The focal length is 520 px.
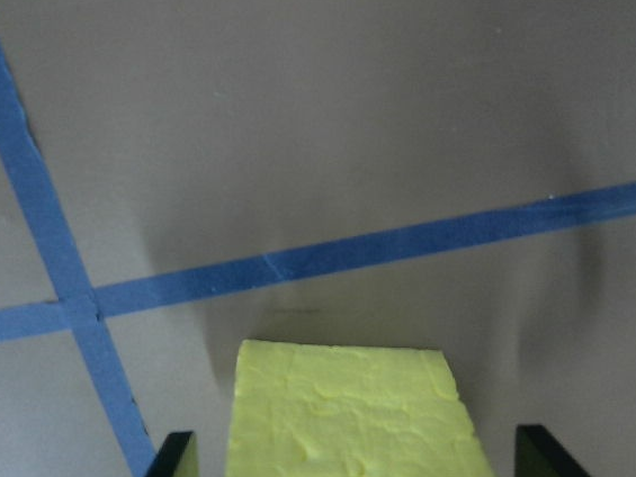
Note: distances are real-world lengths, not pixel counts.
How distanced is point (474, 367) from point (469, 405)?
1.5 centimetres

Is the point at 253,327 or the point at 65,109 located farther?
the point at 253,327

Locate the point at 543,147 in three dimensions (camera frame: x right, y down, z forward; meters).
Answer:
(0.061, -0.025, 0.143)

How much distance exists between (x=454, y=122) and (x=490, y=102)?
10 mm

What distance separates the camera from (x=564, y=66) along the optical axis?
135 millimetres

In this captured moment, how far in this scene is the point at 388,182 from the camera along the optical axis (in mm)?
143

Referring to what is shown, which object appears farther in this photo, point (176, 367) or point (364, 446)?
point (176, 367)

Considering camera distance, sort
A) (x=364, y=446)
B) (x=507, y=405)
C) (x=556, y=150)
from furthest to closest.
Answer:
(x=507, y=405)
(x=556, y=150)
(x=364, y=446)

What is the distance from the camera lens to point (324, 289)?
0.15m

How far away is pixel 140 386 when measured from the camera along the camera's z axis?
0.16 m

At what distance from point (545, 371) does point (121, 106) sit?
0.15 metres

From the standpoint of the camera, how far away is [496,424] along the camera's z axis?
178mm

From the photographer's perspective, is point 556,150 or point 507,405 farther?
point 507,405

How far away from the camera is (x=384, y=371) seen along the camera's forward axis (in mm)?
150

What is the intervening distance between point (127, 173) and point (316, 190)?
5.0 centimetres

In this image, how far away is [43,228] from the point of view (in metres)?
0.14

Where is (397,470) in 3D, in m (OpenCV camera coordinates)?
(0.018, 0.053, 0.117)

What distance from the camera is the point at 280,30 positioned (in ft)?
0.42

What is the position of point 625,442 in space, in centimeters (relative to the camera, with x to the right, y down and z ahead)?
(11.0, 7.3, 18.5)

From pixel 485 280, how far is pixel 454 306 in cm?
1.2

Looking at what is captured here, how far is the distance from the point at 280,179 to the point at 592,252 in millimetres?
96

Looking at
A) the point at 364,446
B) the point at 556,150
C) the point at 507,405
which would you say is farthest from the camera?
the point at 507,405

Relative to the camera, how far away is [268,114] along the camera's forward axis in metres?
0.13
